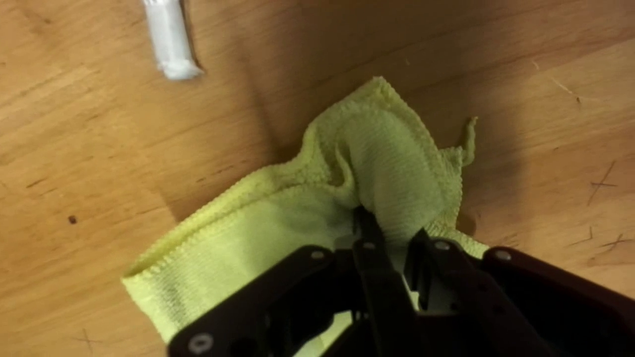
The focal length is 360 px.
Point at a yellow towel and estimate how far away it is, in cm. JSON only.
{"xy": [369, 162], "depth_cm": 15.8}
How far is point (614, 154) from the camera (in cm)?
17.4
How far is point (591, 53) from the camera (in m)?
0.155
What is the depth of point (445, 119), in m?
0.167
